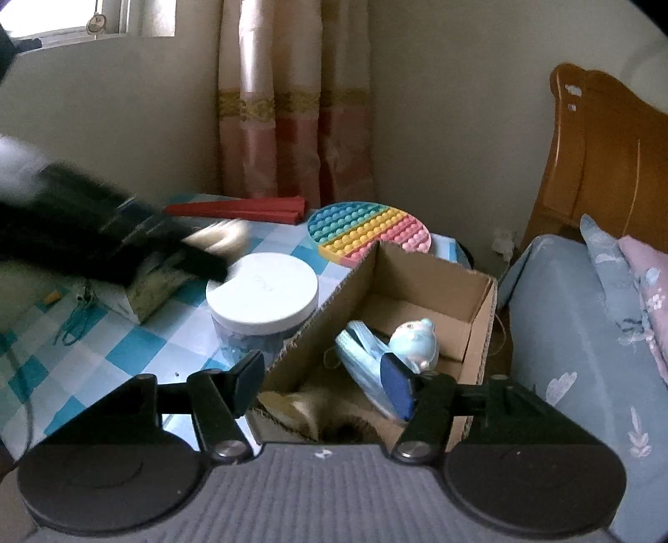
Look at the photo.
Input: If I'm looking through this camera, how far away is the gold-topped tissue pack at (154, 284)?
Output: 31.8cm
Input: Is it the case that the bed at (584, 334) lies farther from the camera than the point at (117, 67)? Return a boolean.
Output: True
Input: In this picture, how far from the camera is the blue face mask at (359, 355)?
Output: 23.3cm
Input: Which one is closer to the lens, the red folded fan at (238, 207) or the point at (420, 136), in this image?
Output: The red folded fan at (238, 207)
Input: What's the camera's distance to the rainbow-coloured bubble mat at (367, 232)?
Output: 47.7cm
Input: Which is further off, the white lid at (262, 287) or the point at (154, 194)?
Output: The point at (154, 194)
